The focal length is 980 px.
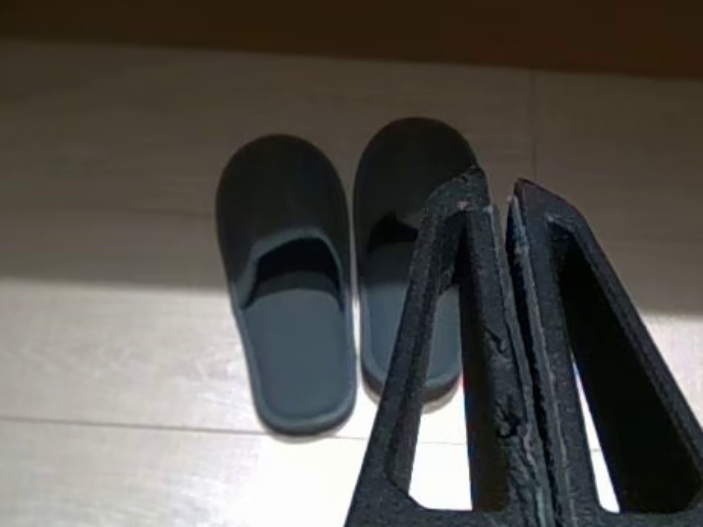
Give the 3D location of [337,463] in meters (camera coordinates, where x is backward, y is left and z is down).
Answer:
(-0.738, 0.009, 0.149)

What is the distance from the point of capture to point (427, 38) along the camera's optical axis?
3.137 feet

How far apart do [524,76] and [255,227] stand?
319 mm

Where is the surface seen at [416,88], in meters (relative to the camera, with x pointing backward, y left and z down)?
(-0.925, -0.063, -0.166)

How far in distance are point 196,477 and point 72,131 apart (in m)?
0.352

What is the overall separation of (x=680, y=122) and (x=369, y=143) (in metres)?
0.296

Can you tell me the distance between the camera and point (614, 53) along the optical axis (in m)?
0.945

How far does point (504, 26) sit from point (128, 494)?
0.564 m

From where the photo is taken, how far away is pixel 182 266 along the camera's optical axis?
2.726 feet

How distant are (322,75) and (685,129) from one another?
346 mm

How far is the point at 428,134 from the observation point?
860 mm

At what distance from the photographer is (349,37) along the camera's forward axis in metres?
0.959

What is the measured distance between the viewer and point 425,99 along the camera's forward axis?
3.012 ft

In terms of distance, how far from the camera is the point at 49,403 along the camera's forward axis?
2.525ft

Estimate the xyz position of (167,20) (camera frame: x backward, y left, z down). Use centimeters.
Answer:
(-97.1, 17.8, -23.9)

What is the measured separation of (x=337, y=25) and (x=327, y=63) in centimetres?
5.1

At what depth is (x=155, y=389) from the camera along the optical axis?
0.774m

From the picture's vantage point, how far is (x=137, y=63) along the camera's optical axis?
94.4 centimetres
